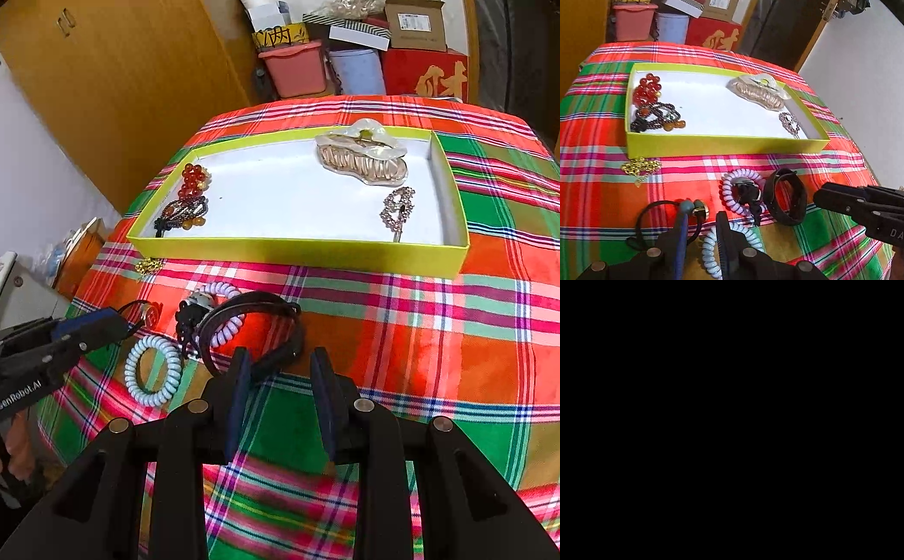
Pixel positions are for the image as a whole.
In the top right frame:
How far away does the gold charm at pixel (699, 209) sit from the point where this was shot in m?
Depth: 0.13 metres.
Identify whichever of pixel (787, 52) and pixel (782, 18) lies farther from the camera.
I think pixel (787, 52).
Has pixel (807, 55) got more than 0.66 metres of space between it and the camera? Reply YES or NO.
YES
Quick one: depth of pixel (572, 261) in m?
Around 0.07 metres.
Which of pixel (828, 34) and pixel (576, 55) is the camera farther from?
Pixel (828, 34).
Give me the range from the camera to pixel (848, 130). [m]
1.60 metres from the camera.
